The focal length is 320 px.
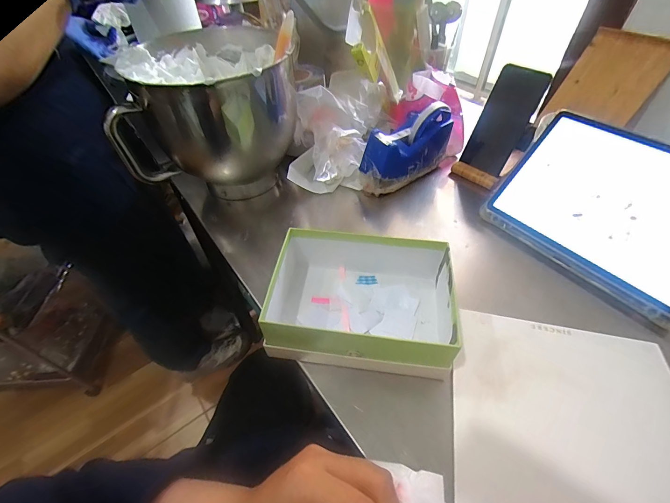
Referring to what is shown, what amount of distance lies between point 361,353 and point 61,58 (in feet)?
1.937

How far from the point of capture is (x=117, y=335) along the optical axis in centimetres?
111.2

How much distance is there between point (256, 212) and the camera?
22.82 inches

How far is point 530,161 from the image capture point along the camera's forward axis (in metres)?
0.466

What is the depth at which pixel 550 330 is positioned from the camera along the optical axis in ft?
1.221

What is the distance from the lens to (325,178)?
510 millimetres

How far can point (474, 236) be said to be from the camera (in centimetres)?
47.6

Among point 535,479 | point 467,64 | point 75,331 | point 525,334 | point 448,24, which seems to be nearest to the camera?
point 535,479

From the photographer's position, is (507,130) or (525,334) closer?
(525,334)

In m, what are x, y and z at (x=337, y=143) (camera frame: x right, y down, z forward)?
(0.004, -0.178, 0.532)

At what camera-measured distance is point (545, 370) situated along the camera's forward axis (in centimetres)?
33.9

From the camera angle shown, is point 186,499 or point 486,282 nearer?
point 186,499

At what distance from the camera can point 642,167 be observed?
1.298ft

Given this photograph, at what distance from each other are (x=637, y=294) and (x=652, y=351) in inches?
2.75

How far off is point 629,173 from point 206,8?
1.353m

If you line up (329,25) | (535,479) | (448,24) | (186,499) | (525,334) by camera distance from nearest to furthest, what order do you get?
(186,499) → (535,479) → (525,334) → (448,24) → (329,25)

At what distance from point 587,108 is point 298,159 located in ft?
1.618

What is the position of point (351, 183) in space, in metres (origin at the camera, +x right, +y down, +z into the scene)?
(0.029, -0.120, 0.570)

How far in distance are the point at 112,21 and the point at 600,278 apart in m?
0.988

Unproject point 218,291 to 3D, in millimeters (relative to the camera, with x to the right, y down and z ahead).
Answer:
(-414, 140, 1136)

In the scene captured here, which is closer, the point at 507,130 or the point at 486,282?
the point at 486,282

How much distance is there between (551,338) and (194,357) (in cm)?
121.1

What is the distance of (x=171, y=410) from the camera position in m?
1.024
